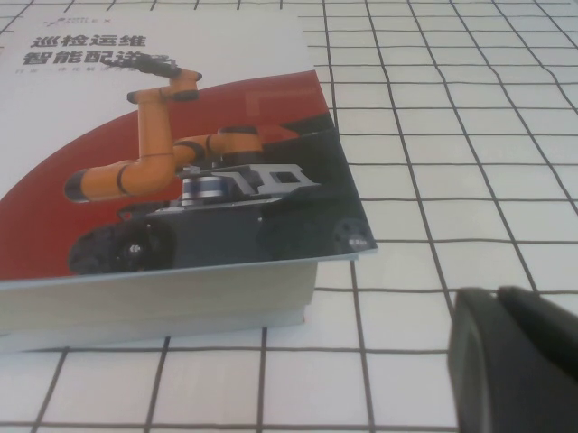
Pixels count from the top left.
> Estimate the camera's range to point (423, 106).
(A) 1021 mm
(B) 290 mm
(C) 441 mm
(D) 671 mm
(C) 441 mm
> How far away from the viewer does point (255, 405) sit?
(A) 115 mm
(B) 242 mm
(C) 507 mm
(B) 242 mm
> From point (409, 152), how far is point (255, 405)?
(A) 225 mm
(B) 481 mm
(A) 225 mm
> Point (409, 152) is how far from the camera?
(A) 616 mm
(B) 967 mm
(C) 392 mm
(C) 392 mm
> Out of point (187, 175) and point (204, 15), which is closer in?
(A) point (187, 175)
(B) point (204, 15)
(A) point (187, 175)
